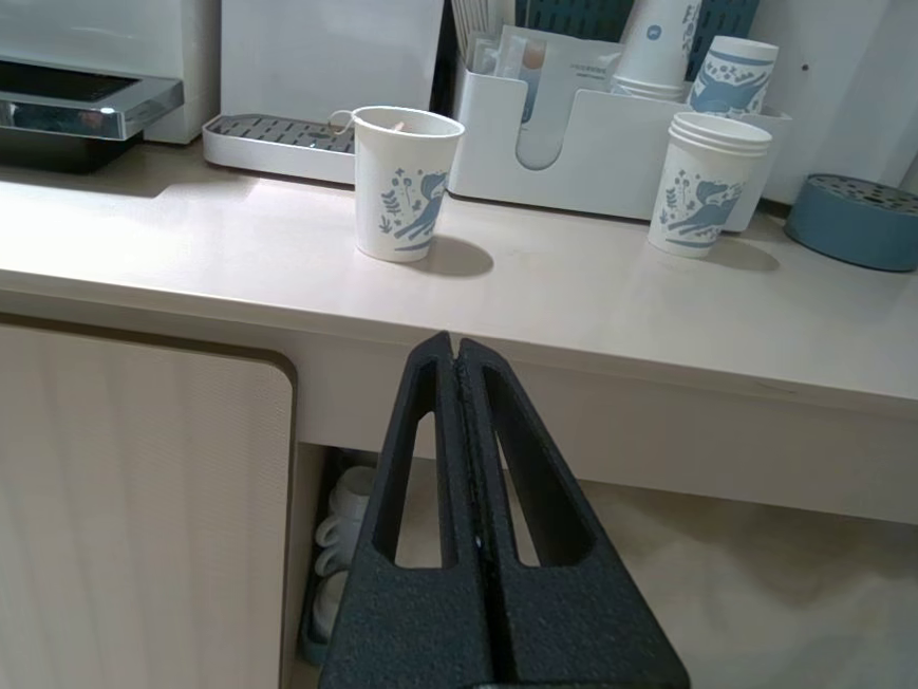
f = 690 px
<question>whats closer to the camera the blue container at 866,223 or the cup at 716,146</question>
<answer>The cup sits closer.</answer>
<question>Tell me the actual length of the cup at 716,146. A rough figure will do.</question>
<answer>It's about 11cm long.</answer>
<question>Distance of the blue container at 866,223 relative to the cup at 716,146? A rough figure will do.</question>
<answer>Close to 19cm.</answer>
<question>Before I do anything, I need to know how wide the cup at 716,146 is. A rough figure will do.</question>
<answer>I'd put it at 6cm.</answer>
